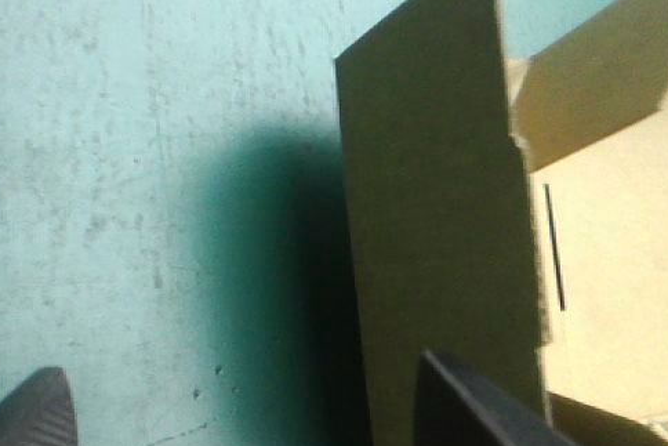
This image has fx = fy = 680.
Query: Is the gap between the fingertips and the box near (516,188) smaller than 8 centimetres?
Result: no
